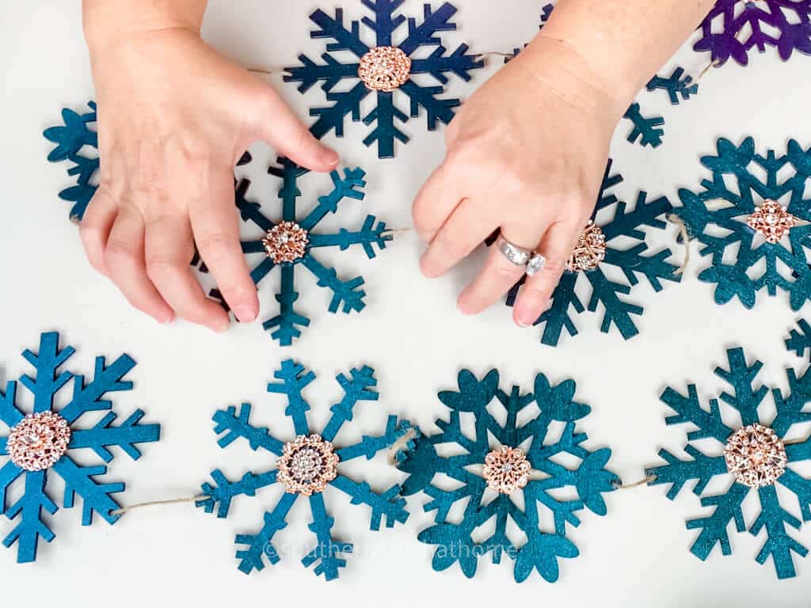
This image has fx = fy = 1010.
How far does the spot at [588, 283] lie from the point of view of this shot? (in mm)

542 millimeters.

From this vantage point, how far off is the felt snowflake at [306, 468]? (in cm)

51.8 centimeters.

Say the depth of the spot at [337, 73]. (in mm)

574 millimeters.

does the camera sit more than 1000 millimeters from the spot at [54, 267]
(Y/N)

N.

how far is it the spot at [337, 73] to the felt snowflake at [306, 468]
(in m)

0.223 meters.

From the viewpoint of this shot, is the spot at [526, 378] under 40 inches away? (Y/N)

Y.

